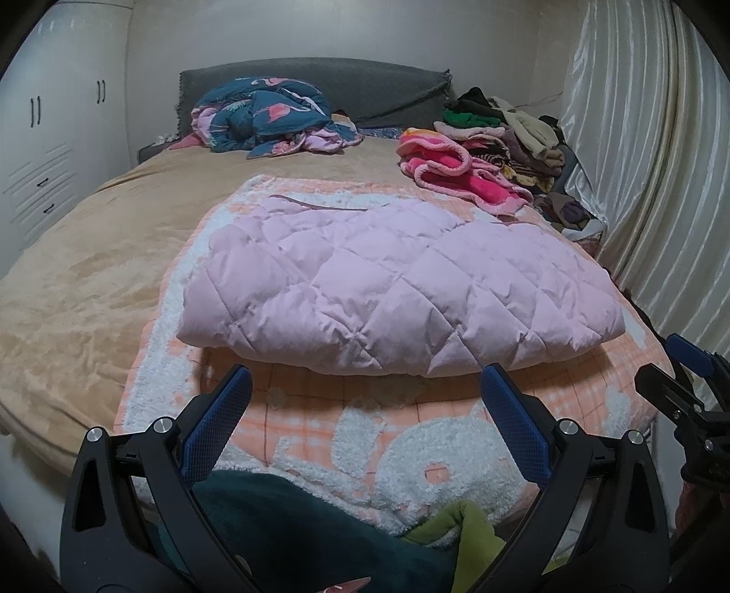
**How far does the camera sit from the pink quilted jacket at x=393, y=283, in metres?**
0.259 metres

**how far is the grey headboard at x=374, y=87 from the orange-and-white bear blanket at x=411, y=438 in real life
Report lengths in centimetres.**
224.0 centimetres

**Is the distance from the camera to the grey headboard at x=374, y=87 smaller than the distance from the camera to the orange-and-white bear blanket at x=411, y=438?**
no

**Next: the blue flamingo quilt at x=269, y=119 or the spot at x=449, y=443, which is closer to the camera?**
the spot at x=449, y=443

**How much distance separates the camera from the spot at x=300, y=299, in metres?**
0.242 metres

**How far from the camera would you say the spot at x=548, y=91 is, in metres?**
1.557 metres

